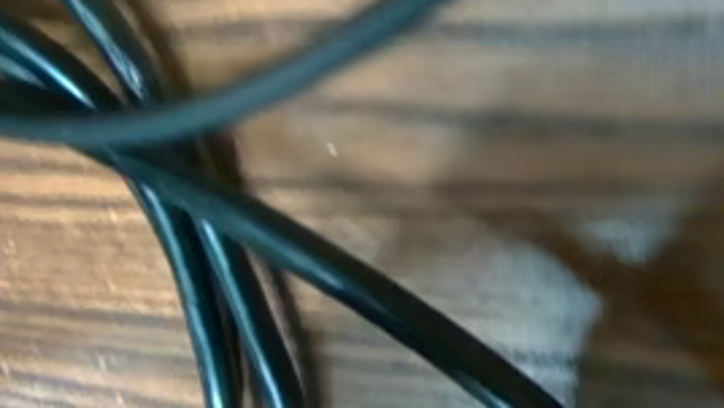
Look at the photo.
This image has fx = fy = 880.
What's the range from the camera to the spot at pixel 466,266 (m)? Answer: 0.102m.
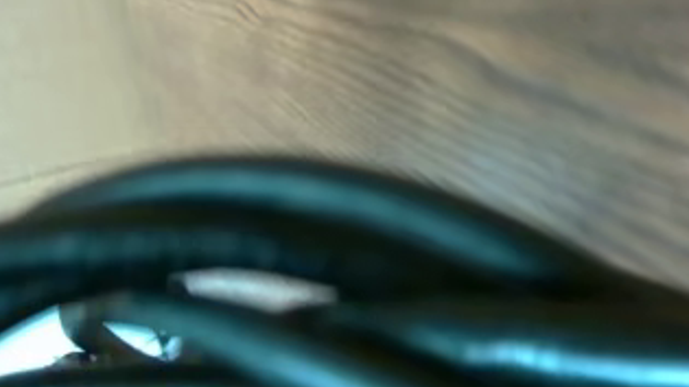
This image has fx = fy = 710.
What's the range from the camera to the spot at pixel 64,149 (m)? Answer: 0.854m.
